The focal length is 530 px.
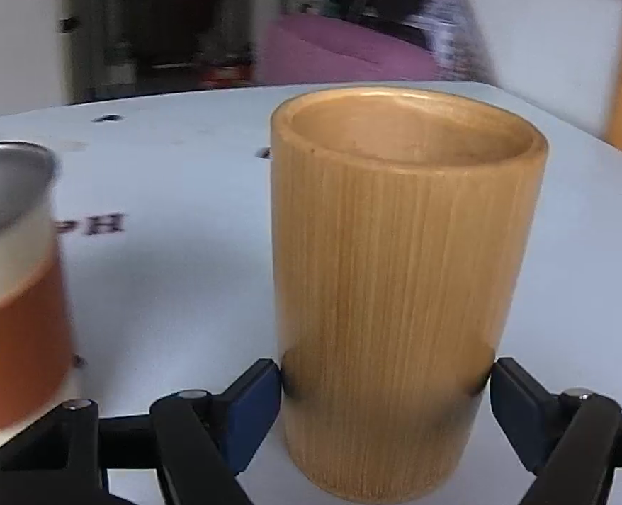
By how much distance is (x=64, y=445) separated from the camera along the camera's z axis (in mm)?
87

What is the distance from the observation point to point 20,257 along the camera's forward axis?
0.419ft

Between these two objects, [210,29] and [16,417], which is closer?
[16,417]

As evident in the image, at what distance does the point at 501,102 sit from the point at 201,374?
55.6 cm

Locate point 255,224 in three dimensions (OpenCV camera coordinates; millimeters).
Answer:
(-35, -17, 333)

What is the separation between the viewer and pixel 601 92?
51.3 centimetres

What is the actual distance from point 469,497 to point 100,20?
4.036 metres

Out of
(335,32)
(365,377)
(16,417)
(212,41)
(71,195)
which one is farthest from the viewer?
(212,41)

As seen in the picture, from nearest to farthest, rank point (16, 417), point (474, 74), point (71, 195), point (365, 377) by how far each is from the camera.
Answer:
point (365, 377)
point (16, 417)
point (71, 195)
point (474, 74)

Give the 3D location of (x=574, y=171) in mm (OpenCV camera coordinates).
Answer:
(234, -73, 428)

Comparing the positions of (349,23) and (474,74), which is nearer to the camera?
(474,74)

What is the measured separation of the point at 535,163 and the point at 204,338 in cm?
17.8

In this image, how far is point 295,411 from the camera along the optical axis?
14.4 centimetres

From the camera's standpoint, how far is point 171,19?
396.5 cm

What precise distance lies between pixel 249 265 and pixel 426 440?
0.587ft

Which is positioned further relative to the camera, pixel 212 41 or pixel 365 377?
pixel 212 41

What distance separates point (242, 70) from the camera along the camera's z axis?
273.3cm

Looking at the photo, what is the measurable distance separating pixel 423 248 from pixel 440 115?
0.051m

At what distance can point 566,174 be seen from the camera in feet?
1.388

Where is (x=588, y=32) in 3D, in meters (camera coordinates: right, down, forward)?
(0.314, -0.258, 0.513)

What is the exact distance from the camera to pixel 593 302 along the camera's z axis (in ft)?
0.851

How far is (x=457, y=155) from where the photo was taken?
0.136m

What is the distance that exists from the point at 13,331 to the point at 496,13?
74.9 centimetres
